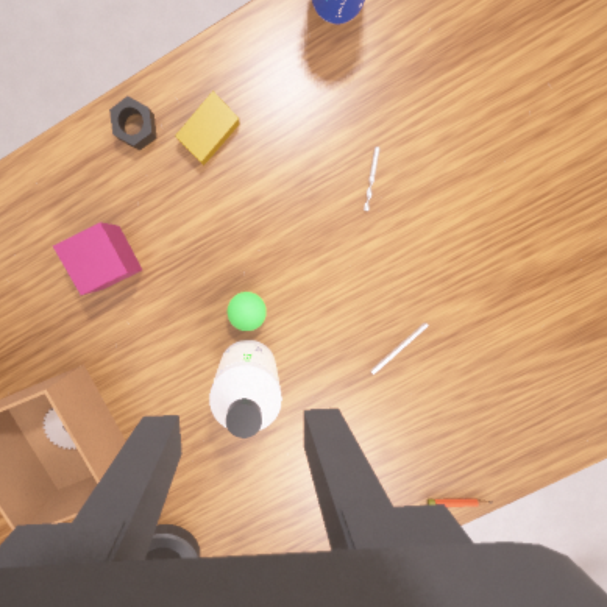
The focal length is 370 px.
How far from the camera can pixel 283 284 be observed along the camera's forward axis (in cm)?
42.8

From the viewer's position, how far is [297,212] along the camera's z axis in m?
0.42

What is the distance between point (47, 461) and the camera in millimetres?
416

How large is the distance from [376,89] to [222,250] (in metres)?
0.23

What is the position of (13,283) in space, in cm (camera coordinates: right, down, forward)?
(-32.6, -2.2, 38.8)

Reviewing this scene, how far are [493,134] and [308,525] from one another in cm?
50.9

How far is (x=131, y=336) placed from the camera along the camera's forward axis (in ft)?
1.35

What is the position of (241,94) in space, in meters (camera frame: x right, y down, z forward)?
(-0.067, -0.211, 0.396)

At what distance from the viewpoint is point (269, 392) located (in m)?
0.33

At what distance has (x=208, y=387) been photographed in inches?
17.03

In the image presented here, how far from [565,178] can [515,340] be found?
0.18m

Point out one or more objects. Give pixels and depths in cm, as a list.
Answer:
- block (208, 128): 37.8 cm
- cube (97, 258): 34.8 cm
- ball (247, 311): 38.4 cm
- nut (122, 117): 37.4 cm
- bin (30, 456): 40.3 cm
- bottle (245, 389): 31.3 cm

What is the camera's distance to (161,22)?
1.16 m

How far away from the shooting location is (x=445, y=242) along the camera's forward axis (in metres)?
0.45
